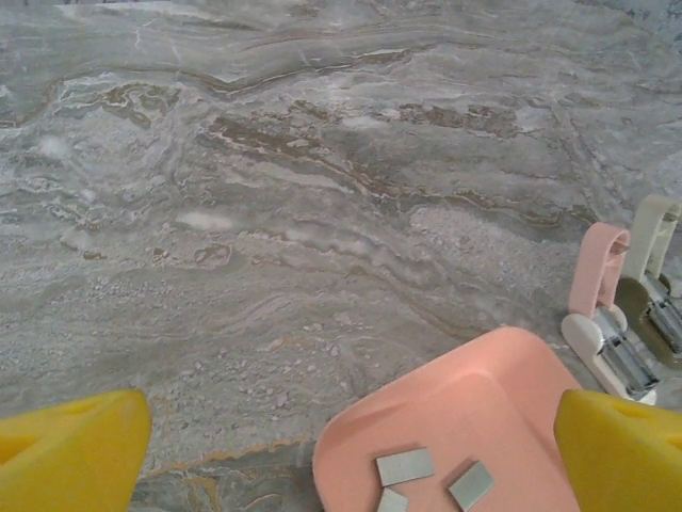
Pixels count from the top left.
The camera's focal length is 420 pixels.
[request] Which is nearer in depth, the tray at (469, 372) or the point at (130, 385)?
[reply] The point at (130, 385) is in front.
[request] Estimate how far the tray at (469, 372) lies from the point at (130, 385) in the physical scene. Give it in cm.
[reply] Somewhere around 17.6 cm.
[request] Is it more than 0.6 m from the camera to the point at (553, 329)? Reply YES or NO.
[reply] NO
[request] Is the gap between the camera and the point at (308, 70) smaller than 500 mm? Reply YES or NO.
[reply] YES
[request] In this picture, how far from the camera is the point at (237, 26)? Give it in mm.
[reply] Around 381 mm.
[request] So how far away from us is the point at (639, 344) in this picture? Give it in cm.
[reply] Around 27.5 cm.
